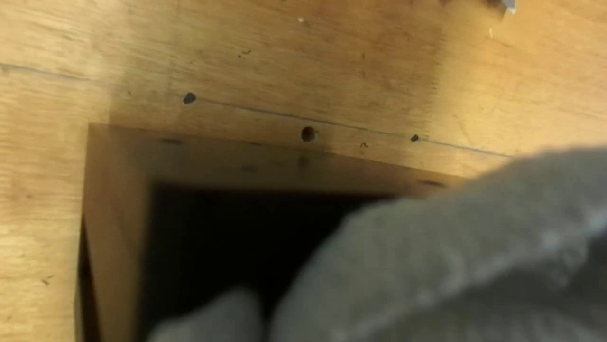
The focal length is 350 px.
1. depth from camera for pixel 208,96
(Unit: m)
0.187 m.
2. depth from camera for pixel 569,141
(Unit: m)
0.290 m.
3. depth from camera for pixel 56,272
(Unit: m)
0.175 m.
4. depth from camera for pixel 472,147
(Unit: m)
0.254 m.
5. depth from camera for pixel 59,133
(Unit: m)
0.167 m.
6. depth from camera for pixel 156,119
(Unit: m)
0.180 m.
